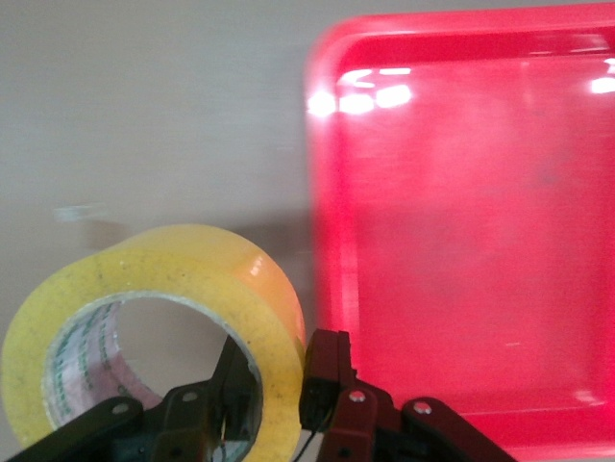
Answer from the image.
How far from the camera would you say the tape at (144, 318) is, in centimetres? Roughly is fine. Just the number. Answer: 30
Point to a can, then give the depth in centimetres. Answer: no can in view
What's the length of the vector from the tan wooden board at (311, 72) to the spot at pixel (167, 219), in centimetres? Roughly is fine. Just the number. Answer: not in frame
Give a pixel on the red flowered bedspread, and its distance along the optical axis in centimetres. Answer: not found
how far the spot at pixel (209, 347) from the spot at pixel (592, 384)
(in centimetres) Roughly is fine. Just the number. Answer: 33
